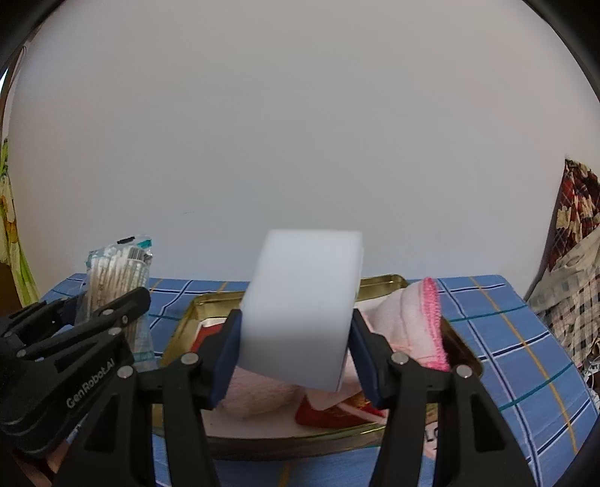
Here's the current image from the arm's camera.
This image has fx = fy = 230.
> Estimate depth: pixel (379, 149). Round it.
29 centimeters
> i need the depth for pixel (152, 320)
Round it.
31 centimeters
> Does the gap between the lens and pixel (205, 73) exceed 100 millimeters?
yes
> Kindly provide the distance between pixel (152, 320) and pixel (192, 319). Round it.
12 centimeters
